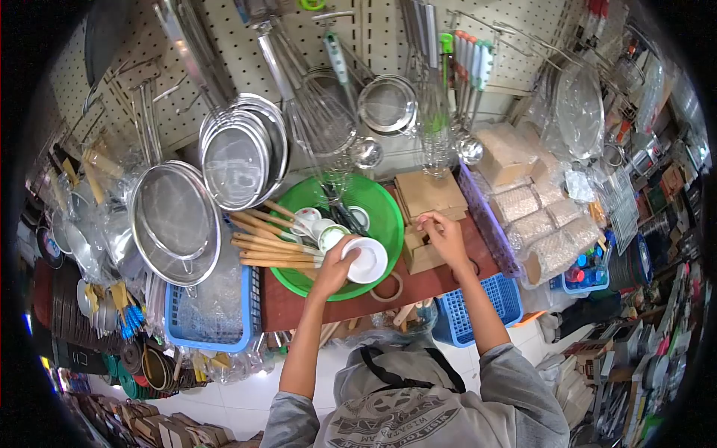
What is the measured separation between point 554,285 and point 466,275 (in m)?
0.751

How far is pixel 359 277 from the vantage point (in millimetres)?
447

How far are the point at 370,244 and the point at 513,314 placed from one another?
98.0 centimetres

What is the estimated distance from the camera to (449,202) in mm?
693

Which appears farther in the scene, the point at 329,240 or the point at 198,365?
the point at 198,365

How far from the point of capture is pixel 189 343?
0.396 m

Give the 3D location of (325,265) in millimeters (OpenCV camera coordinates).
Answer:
(-79, 74, 416)

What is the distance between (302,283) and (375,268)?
0.193 metres

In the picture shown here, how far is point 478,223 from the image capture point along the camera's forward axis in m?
0.693

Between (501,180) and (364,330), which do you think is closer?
(501,180)

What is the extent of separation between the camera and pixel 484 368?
340 mm

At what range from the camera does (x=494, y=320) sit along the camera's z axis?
0.379 metres

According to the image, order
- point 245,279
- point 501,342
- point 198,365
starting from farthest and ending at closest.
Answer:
point 198,365, point 245,279, point 501,342

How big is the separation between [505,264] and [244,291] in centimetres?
70.8

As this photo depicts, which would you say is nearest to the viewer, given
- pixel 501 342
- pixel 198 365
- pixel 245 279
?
pixel 501 342

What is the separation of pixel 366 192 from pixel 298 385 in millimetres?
501

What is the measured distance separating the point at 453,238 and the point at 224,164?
1.425 feet

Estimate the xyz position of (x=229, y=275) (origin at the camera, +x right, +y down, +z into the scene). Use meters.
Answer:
(-0.429, 0.154, 0.606)

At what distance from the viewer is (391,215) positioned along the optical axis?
58.5cm

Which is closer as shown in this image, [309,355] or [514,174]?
[309,355]

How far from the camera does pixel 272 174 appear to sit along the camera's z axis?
1.058 ft

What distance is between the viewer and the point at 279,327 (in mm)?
566

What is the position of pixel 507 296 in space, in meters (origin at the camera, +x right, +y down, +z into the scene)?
(0.728, 0.371, 0.995)
